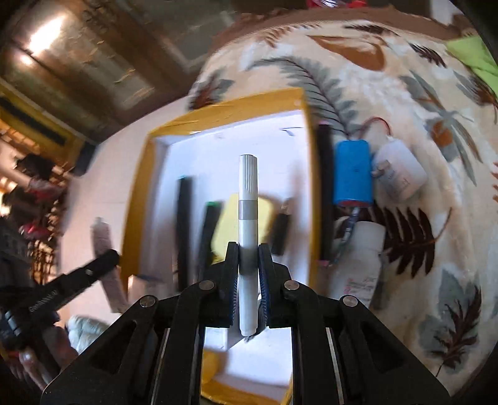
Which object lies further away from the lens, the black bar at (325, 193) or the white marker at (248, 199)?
the black bar
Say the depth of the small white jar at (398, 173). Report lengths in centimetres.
~12.2 centimetres
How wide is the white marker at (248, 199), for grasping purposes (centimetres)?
~1.2 centimetres
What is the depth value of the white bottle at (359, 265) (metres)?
~0.121 metres
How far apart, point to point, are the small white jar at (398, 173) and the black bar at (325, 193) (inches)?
~2.8 inches
